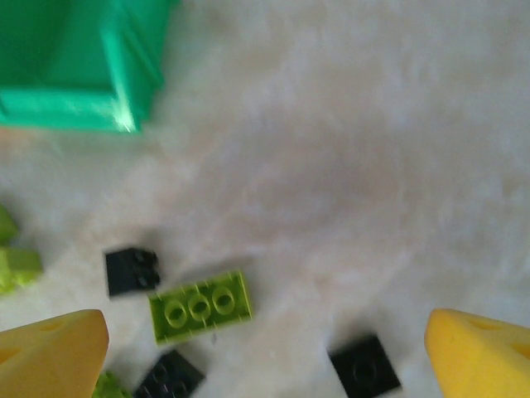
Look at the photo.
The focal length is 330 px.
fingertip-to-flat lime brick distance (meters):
0.129
